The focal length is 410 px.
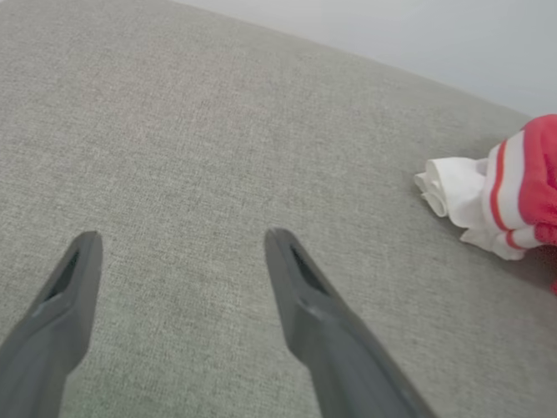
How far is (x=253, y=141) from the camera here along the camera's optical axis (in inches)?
9.85

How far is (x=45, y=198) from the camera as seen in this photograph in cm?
18.0

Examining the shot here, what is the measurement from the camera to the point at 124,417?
0.14 meters

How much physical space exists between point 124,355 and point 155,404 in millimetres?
21

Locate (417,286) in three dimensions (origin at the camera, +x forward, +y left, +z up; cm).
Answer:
(21.5, -6.4, -3.6)

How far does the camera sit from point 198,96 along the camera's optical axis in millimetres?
268

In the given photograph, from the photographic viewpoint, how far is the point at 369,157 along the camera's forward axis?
0.27 metres

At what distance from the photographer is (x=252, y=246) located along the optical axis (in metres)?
0.20

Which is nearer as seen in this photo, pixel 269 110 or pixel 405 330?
pixel 405 330

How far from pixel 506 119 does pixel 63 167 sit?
34.6 centimetres

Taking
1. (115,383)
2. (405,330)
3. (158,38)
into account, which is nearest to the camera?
(115,383)

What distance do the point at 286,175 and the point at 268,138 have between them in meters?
0.03

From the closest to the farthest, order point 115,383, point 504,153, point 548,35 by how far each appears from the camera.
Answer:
point 115,383 → point 504,153 → point 548,35

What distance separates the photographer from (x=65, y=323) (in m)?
0.07

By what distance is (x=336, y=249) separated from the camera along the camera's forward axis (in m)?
0.21

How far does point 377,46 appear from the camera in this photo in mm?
542

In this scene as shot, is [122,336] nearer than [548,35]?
Yes

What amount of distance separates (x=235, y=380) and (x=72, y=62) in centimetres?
23.4

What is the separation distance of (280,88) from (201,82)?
2.31 inches

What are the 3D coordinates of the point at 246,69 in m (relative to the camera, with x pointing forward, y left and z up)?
(0.309, 0.024, 0.107)

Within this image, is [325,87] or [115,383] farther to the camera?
[325,87]

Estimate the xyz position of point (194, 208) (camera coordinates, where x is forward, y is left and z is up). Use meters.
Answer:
(0.203, 0.042, 0.000)

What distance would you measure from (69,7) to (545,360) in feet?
1.31
